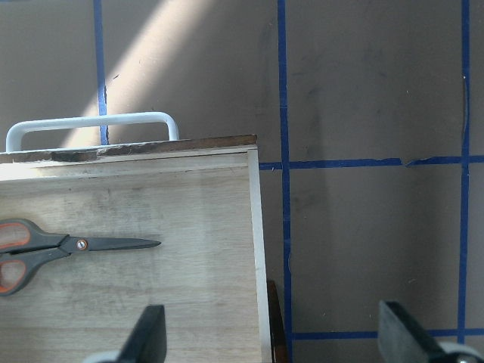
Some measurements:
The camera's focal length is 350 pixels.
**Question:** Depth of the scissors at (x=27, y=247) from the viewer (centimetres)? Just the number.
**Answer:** 35.6

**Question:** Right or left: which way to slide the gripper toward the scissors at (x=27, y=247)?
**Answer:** left

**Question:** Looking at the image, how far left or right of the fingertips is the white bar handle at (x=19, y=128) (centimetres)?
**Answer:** left: 22.7

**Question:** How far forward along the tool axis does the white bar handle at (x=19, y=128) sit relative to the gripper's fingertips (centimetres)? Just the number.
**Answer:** 18.0

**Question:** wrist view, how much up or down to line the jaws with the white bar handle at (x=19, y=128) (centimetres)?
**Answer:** up: 9.1

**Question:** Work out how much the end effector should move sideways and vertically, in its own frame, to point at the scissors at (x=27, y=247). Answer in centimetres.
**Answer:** left: 23.3 and down: 2.8

